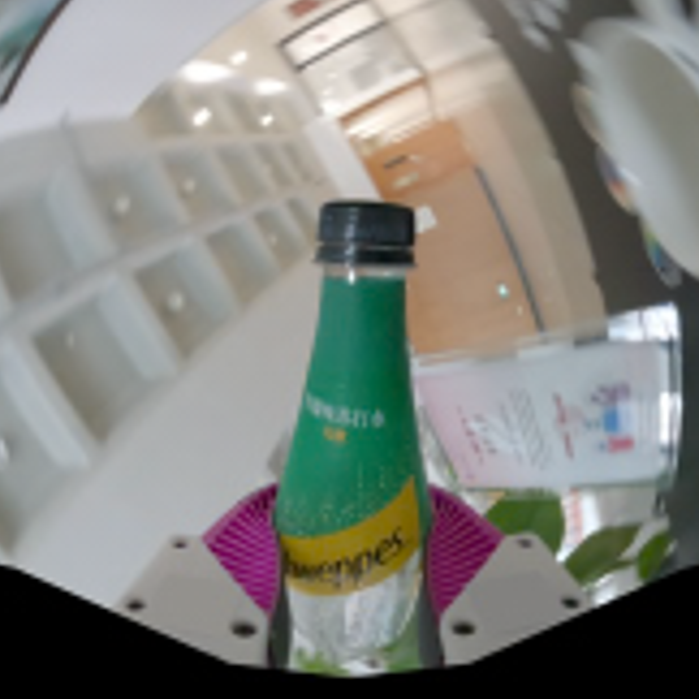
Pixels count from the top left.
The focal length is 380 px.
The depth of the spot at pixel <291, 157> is 6.00 meters.
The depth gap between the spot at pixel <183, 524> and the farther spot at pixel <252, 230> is 2.15 meters.
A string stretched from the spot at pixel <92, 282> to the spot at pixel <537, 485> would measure 3.01 meters.
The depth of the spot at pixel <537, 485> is 0.43 meters.
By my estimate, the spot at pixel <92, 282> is 2.36 meters from the camera.
